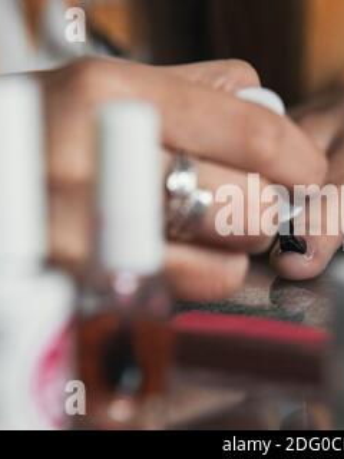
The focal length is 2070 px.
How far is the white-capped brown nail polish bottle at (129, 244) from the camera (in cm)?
38.8
